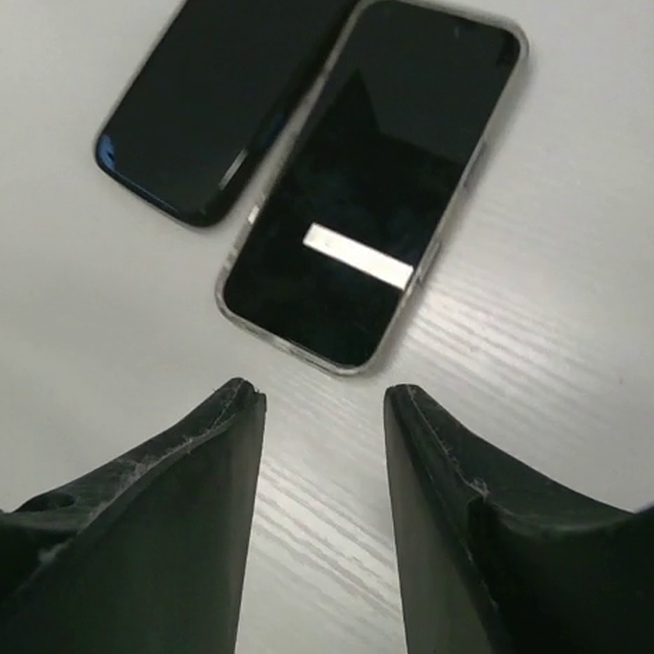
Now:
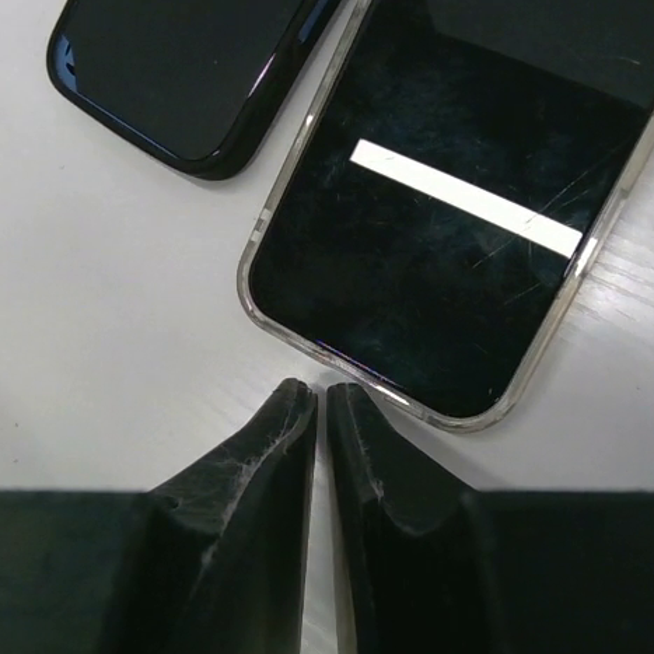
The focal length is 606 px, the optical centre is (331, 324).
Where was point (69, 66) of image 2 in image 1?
[109, 154]
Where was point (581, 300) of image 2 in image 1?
[418, 301]
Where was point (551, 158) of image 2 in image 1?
[399, 221]
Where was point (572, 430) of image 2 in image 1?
[412, 377]
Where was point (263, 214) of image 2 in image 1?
[233, 251]
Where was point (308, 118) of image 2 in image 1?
[263, 195]
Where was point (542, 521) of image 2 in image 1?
on the gripper
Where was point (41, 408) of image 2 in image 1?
[70, 379]
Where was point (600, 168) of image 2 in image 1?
[425, 227]
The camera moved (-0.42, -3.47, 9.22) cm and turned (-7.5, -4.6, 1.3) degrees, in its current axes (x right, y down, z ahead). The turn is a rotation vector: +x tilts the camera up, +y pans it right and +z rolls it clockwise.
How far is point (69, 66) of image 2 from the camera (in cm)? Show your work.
Same point in image 1: (109, 154)
Lens distortion: small
Without the rotation = (109, 154) rotated by (7.5, 4.6, -1.3) degrees = (149, 75)
Disparity in x = 149 - 69 = 80 px
Pixels from centre = 149 - 331 = -182 px
Depth = (focal length × move right - pixels from centre × move ahead) / disparity = (606 × (-0.42) - (-182) × 9.22) / 80 = (-254.52 - (-1678.04)) / 80 = 1423.52 / 80 = 17.8 cm
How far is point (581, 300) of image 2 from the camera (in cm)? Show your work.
Same point in image 1: (418, 301)
Lens distortion: small
Without the rotation = (418, 301) rotated by (7.5, 4.6, -1.3) degrees = (469, 217)
Disparity in x = 469 - 581 = -112 px
Pixels from centre = 469 - 331 = 138 px
Depth = (focal length × move right - pixels from centre × move ahead) / disparity = (606 × (-0.42) - 138 × 9.22) / (-112) = (-254.52 - 1272.36) / (-112) = -1526.88 / (-112) = 13.6 cm
